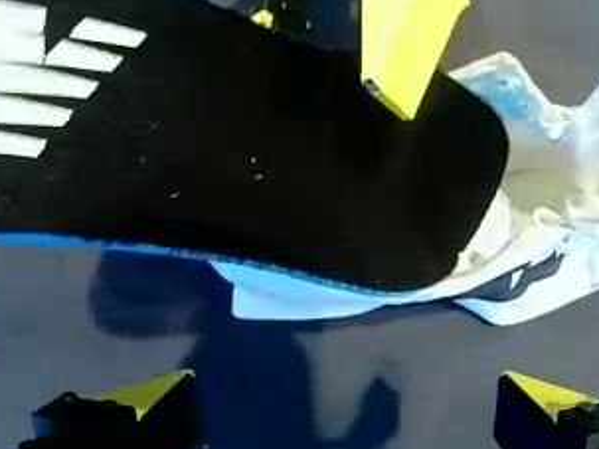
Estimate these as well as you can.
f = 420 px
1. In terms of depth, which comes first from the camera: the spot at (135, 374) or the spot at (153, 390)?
the spot at (153, 390)
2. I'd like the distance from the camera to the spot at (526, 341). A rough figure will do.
23 centimeters
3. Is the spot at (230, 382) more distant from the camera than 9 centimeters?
yep
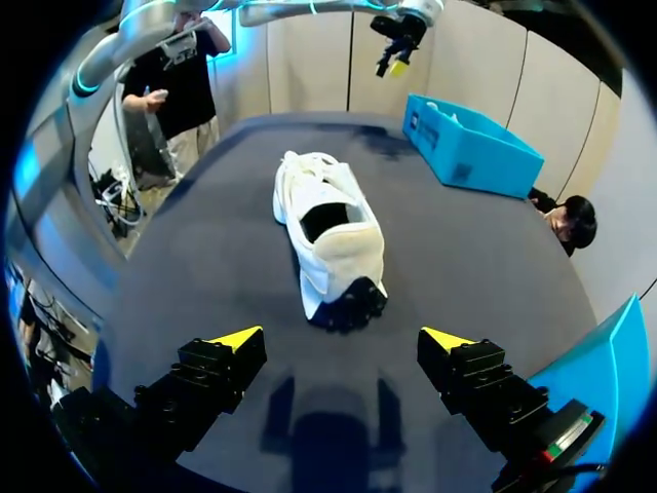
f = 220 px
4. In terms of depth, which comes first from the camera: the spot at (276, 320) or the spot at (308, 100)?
the spot at (276, 320)
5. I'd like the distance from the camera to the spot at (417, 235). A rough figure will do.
32 centimeters
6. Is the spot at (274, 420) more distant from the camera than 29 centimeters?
nope
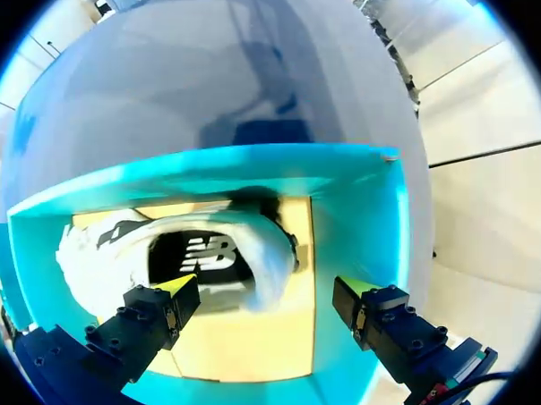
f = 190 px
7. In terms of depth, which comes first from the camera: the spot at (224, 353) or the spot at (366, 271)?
the spot at (366, 271)
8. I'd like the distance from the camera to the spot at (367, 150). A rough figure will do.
7 centimeters
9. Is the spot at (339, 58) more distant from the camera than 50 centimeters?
nope
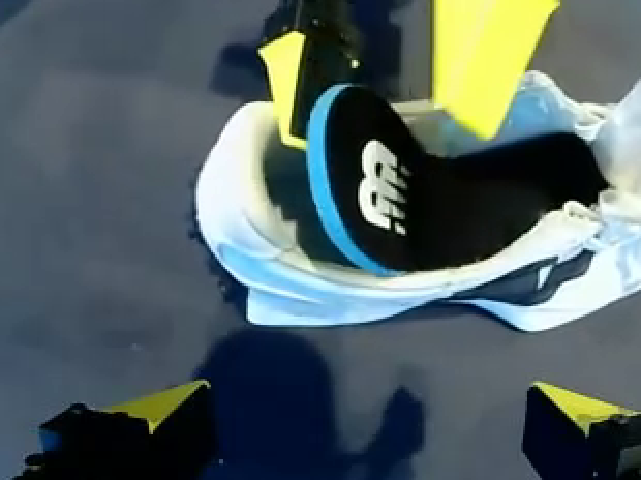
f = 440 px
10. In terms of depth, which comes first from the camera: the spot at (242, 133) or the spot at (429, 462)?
the spot at (242, 133)
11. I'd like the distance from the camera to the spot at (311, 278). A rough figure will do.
15 centimeters
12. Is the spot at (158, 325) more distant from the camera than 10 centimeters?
yep
